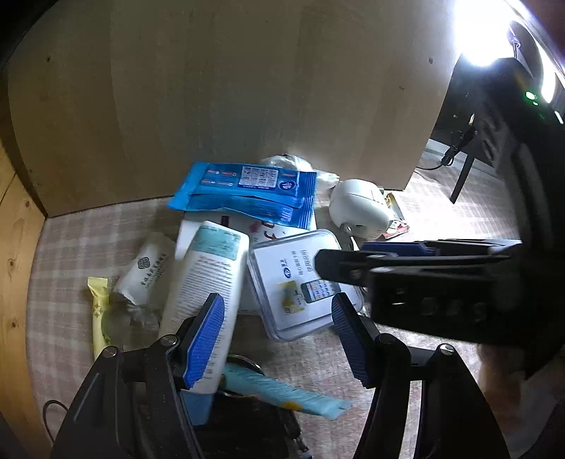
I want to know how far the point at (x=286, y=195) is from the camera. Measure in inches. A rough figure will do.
7 inches.
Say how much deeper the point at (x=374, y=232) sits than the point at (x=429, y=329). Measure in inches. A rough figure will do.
6 inches.
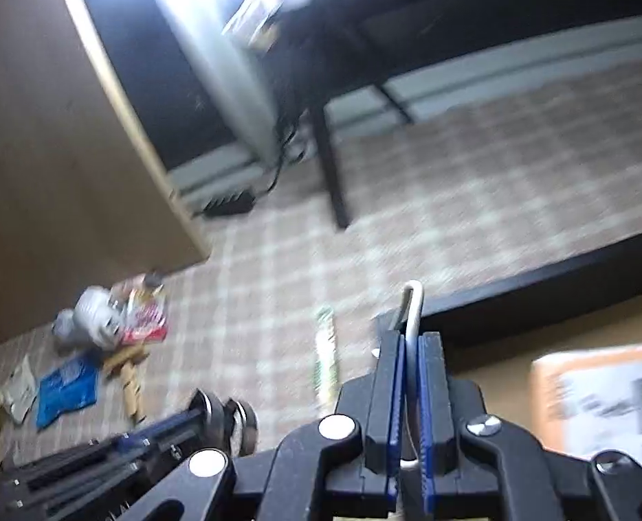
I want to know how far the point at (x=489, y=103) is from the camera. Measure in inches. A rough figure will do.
15 inches.
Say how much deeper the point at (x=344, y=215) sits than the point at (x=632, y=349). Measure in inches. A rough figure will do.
8 inches.
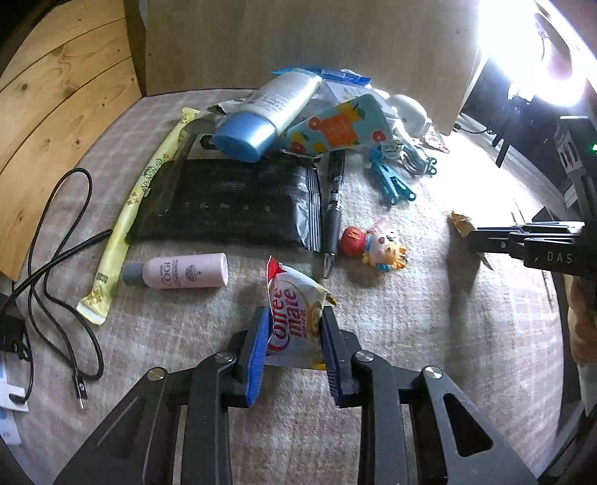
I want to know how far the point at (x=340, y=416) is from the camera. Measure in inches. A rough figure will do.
4 inches.
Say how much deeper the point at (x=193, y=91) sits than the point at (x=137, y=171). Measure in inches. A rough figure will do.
4 inches.
